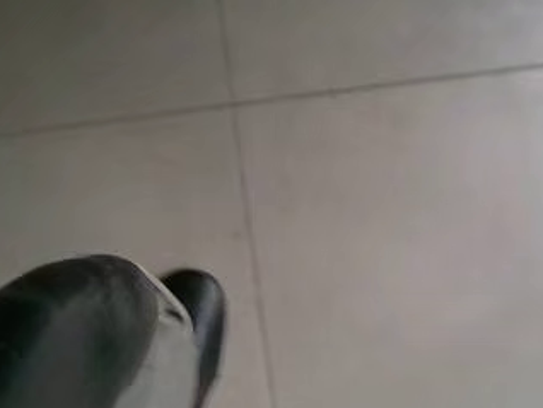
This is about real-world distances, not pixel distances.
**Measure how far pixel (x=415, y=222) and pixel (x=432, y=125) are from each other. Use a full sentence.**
From pixel (x=415, y=222) to pixel (x=432, y=125) it is 3.6 inches.

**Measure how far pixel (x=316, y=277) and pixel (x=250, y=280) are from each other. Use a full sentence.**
From pixel (x=316, y=277) to pixel (x=250, y=280) it is 2.4 inches.

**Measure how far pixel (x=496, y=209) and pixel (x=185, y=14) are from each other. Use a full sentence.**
From pixel (x=496, y=209) to pixel (x=185, y=14) it is 13.1 inches.

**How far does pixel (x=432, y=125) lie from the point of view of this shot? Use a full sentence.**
The range from the camera to pixel (x=432, y=125) is 24.9 inches.

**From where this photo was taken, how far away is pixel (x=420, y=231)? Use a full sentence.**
The depth of pixel (x=420, y=231) is 24.9 inches.

